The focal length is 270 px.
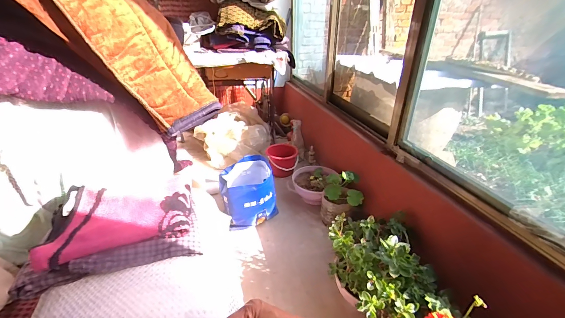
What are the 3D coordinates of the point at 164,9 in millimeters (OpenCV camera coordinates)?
(-943, -1195, 2171)

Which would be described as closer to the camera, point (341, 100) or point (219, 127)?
point (341, 100)

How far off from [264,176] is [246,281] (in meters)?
0.588

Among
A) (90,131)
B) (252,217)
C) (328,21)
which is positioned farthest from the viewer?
(328,21)

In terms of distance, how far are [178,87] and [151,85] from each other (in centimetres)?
5.4

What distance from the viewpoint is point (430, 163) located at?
110.4cm

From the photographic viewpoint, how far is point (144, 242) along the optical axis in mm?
518

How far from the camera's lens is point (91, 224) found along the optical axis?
52.5 cm

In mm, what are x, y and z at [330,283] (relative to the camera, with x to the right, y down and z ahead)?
(203, 524, 1141)

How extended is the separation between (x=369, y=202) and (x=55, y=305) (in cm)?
137.1

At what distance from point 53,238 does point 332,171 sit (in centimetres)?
137.3

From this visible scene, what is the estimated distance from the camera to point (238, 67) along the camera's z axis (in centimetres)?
202.1

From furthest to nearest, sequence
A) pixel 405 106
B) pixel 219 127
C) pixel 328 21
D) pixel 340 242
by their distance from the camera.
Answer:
pixel 219 127 → pixel 328 21 → pixel 405 106 → pixel 340 242

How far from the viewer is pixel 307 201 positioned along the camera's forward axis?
161.5 cm

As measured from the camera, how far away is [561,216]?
178.5 centimetres

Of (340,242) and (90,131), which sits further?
(340,242)

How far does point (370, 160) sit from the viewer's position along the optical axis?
147.5 centimetres

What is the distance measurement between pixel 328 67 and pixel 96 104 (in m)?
1.602

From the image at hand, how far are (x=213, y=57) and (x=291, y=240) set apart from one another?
131.7cm

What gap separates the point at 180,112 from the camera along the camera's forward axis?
1.966 ft

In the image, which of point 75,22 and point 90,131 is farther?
point 90,131

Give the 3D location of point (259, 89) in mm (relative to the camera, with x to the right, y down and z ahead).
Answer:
(-204, -616, 2422)

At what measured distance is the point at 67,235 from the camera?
509 mm
